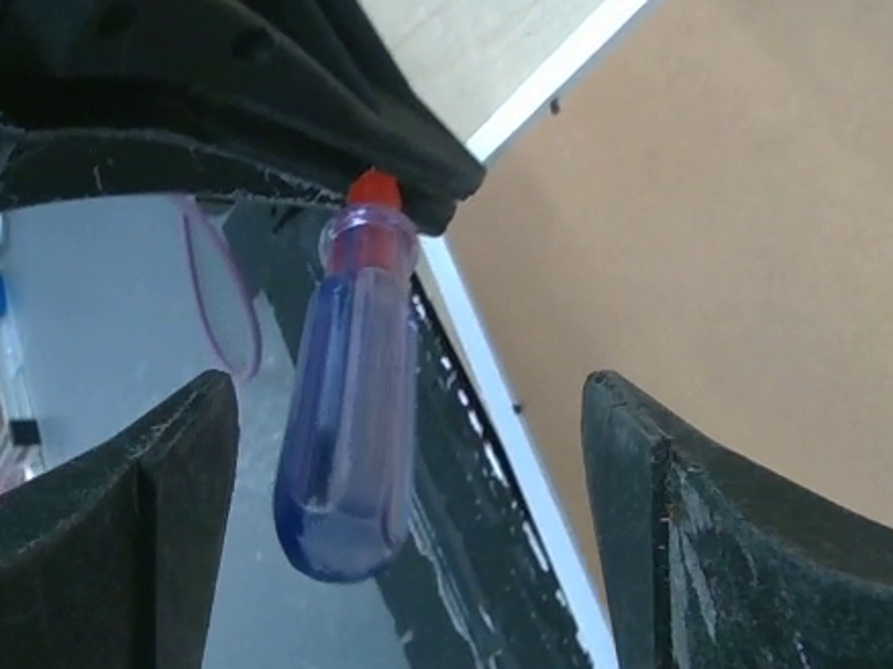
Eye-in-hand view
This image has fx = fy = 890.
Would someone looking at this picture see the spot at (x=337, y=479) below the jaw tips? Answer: Yes
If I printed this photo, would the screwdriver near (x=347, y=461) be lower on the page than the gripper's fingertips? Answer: Yes
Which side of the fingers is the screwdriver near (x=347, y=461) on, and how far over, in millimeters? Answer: Left 9 mm
